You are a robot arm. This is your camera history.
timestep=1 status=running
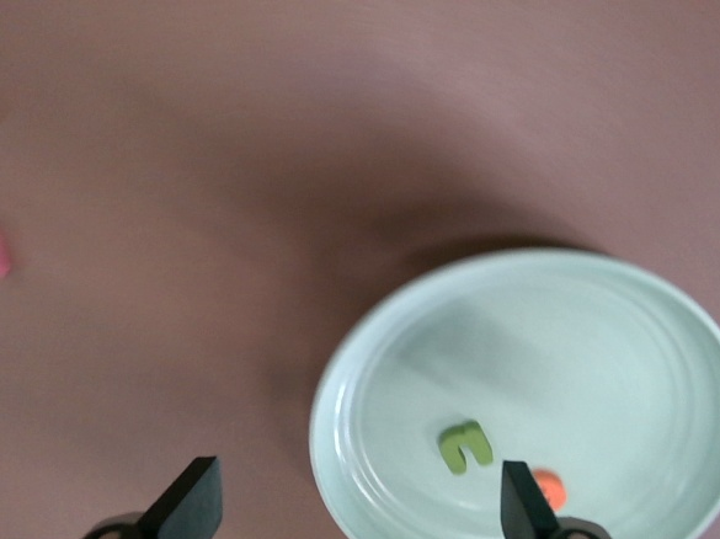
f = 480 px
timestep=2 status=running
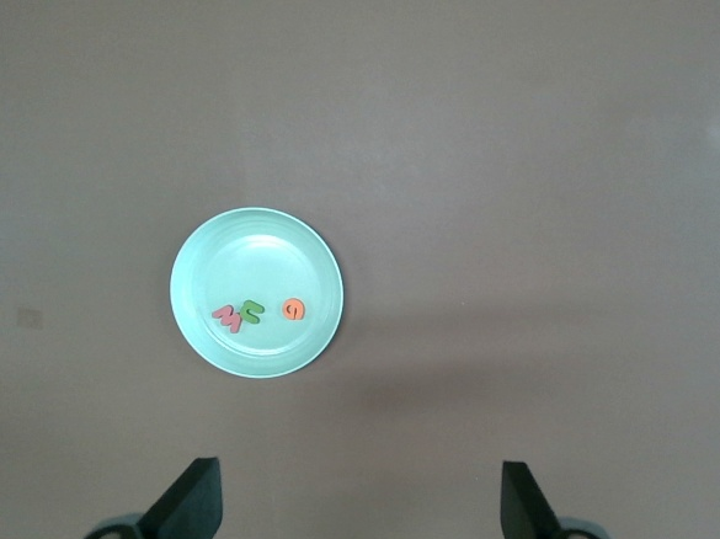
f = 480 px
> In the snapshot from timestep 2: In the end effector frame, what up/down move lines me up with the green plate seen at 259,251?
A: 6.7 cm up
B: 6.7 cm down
A
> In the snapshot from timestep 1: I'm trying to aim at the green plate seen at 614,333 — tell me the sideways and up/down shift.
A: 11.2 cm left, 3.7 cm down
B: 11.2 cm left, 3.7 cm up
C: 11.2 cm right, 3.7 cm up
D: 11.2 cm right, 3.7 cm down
C
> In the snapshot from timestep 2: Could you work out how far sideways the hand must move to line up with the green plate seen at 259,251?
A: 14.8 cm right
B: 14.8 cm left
B
